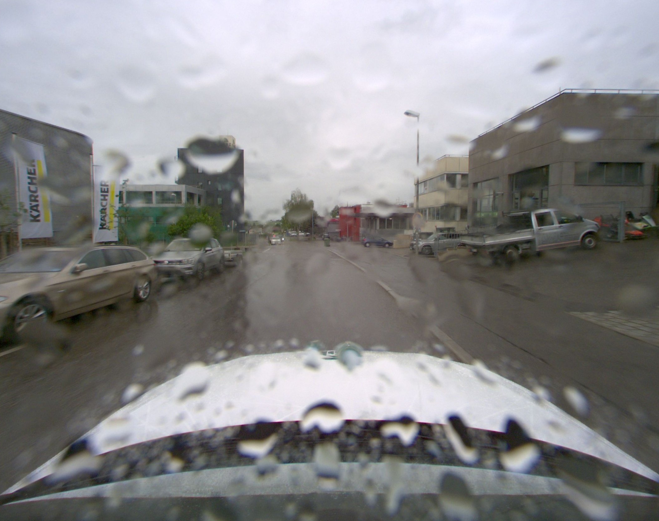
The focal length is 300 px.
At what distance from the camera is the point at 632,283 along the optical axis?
7263 mm

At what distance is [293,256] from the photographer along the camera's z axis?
2409 cm

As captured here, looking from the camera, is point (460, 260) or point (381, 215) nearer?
point (460, 260)

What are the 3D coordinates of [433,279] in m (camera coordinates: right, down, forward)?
(3.48, 0.59, 10.12)

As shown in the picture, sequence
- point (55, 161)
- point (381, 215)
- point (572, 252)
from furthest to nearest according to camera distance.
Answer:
point (381, 215) → point (55, 161) → point (572, 252)

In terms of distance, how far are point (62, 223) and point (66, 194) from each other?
1.76m

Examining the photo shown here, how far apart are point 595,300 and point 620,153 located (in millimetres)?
14749

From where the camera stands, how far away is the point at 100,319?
6039 millimetres

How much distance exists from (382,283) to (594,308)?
507 cm

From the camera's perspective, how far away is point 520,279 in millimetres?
9183

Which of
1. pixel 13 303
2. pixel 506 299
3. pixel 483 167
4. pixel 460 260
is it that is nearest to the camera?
pixel 13 303

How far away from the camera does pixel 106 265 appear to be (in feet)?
21.7

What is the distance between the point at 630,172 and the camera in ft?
52.0

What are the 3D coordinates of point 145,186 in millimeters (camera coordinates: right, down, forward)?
(-34713, -13847, 56021)

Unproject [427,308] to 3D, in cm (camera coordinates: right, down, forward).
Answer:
(199, 94, 620)

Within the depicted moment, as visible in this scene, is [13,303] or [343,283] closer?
[13,303]

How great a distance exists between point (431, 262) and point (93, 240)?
57.5 ft

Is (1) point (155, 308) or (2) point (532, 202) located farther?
(2) point (532, 202)

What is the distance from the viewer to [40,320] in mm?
4998

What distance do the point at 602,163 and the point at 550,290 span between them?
44.8 ft

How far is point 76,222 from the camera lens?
61.3 feet

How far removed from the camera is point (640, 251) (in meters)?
10.7

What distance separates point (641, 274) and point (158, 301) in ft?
46.9
